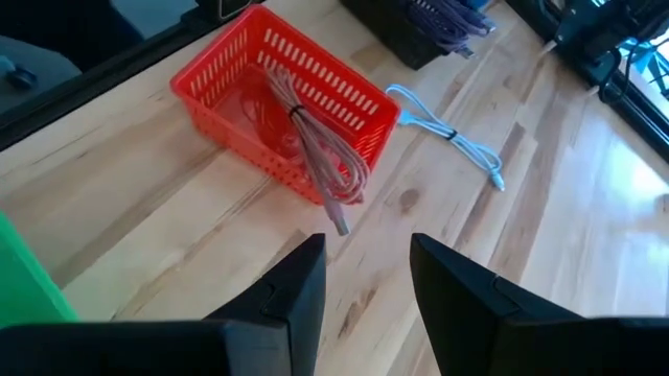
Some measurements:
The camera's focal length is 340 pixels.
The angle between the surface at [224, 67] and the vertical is 10°.
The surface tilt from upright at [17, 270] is 47°.
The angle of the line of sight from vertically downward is 30°.
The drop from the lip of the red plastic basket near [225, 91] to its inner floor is 56 millimeters.
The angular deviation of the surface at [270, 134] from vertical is 89°.
